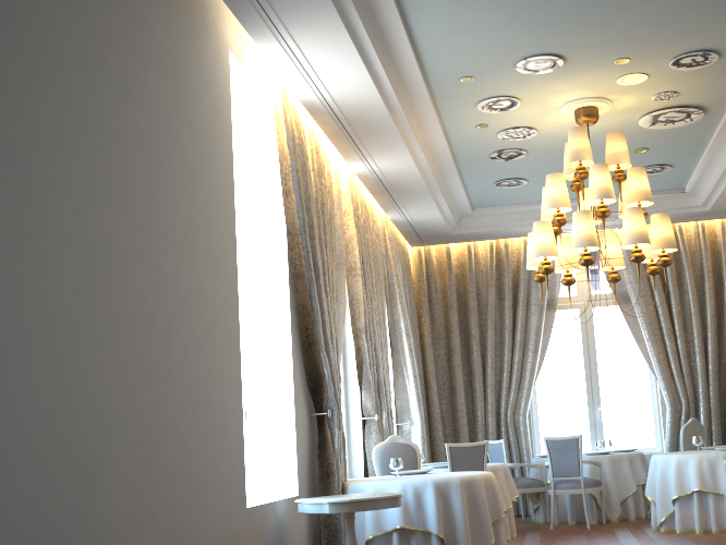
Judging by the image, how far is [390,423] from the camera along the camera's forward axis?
36.1 feet

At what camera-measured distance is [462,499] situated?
8.08 meters

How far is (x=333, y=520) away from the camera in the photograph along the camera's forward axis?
26.7ft

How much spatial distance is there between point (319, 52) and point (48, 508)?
428 centimetres

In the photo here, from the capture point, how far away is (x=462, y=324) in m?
14.5

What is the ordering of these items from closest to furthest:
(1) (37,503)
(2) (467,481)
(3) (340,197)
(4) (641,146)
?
(1) (37,503)
(2) (467,481)
(3) (340,197)
(4) (641,146)

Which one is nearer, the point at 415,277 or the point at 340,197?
the point at 340,197

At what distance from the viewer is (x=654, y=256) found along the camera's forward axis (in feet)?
30.6

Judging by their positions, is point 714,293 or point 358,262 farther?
point 714,293

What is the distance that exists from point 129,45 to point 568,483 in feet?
26.4

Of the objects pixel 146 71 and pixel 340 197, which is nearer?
pixel 146 71

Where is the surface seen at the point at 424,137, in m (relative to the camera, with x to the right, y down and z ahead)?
(0.64, -1.39, 10.01)

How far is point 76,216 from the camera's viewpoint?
458cm

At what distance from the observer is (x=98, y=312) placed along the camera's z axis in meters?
4.71

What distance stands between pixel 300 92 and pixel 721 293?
8.31 metres

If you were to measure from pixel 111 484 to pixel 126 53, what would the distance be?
230cm

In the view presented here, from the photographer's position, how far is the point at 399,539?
7.97 m

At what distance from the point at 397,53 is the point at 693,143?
4.63 m

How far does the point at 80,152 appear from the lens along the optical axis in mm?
4681

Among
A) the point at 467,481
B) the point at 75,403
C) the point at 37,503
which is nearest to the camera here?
the point at 37,503

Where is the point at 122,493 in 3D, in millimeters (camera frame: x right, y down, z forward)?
(-1178, 1084, 4769)

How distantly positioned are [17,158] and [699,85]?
6.92 m

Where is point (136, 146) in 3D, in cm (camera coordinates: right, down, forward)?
(-123, -68, 535)
